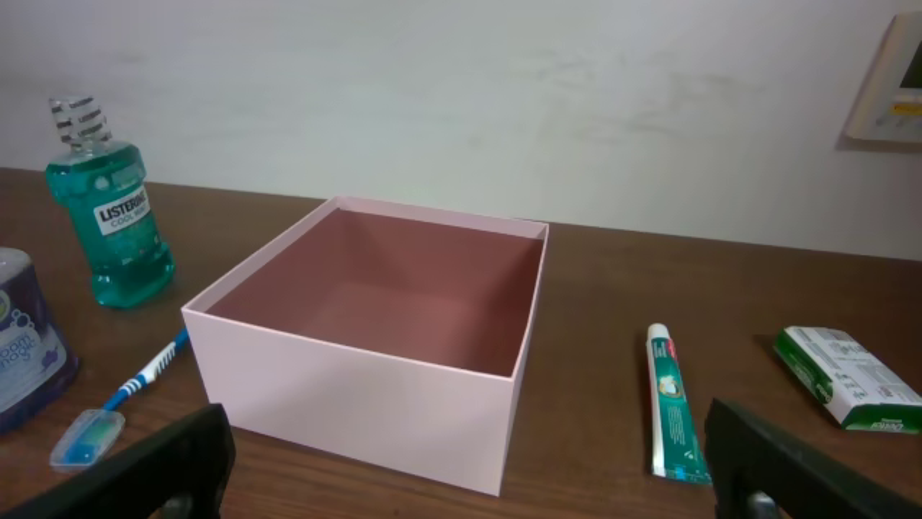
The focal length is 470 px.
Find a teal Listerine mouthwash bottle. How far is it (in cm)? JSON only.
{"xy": [94, 175], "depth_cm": 36.3}
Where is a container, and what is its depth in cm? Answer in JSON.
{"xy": [360, 330], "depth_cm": 40.1}
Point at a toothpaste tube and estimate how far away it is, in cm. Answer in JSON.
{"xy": [680, 463], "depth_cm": 28.4}
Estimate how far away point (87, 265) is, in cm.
47.8
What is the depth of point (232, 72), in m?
0.60
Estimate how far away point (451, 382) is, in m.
0.23
